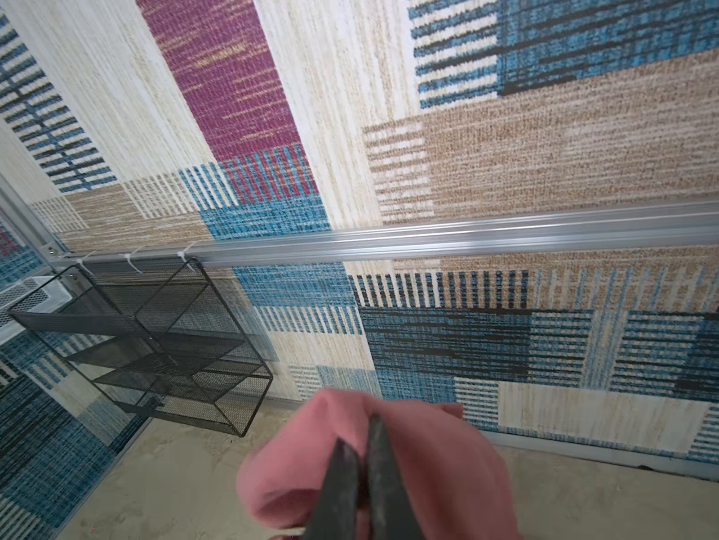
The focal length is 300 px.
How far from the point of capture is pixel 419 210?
364 millimetres

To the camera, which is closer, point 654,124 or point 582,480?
point 654,124

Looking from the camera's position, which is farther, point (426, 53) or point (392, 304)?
point (392, 304)

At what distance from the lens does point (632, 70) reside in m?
0.241

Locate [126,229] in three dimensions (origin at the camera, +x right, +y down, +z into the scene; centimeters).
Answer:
(-41.4, -6.7, 54.1)

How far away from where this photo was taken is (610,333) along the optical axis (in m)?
0.388

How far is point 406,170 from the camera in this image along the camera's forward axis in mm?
341

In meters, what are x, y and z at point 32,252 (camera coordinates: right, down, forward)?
(-0.667, -0.034, 0.621)

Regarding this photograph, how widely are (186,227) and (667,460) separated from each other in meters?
0.817

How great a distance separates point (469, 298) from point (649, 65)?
27.6 centimetres

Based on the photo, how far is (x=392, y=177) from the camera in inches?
13.80

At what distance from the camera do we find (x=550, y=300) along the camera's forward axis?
389 mm

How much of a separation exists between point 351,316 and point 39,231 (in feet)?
2.136

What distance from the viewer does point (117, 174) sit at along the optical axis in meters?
0.469

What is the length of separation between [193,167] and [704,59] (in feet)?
1.734

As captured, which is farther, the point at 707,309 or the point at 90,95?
the point at 90,95

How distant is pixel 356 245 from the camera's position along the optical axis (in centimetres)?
38.1
